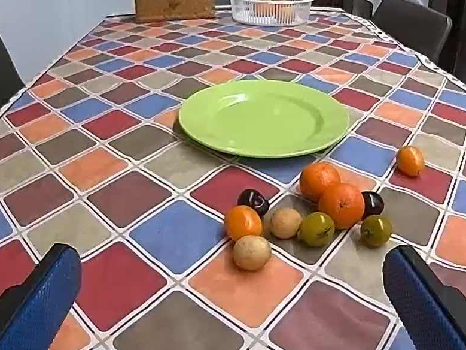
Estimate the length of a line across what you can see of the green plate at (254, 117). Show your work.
Actual span ≈ 22.1 cm
Edge pixels: (178, 118), (349, 118)
Span in pixels = 349 − 178 = 171 px
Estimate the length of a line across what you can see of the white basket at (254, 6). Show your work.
Actual span ≈ 23.2 cm
Edge pixels: (231, 8), (310, 8)
Span in pixels = 310 − 231 = 79 px
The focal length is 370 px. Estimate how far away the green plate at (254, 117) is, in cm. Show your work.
Depth = focal length × actual span ÷ span in pixels = 370 × 22.1 ÷ 171 = 47.8 cm
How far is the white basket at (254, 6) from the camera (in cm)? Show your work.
Depth = focal length × actual span ÷ span in pixels = 370 × 23.2 ÷ 79 = 108.7 cm
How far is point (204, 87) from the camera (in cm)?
60.5
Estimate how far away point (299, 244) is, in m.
0.303
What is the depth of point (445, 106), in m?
0.557
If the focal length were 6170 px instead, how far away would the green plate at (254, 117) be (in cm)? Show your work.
Depth = focal length × actual span ÷ span in pixels = 6170 × 22.1 ÷ 171 = 797.4 cm
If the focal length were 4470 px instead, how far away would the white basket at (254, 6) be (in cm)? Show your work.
Depth = focal length × actual span ÷ span in pixels = 4470 × 23.2 ÷ 79 = 1312.7 cm
